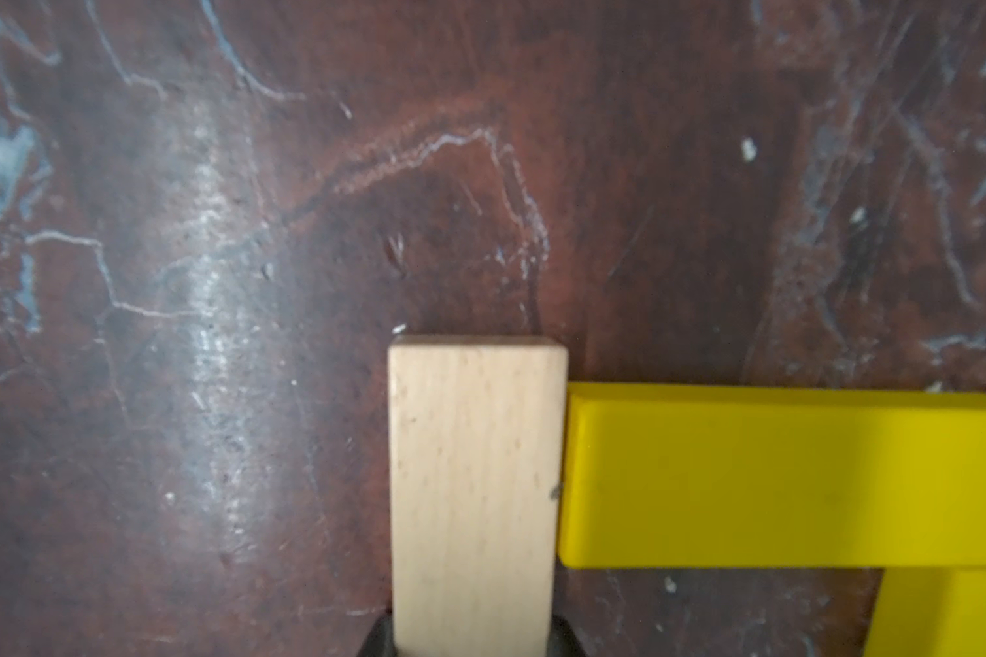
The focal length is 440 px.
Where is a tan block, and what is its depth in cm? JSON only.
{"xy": [475, 476], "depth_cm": 7.5}
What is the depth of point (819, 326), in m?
0.088
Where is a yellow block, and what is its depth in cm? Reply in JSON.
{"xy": [804, 476], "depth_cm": 7.9}
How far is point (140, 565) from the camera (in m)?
0.091
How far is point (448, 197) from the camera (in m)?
0.079
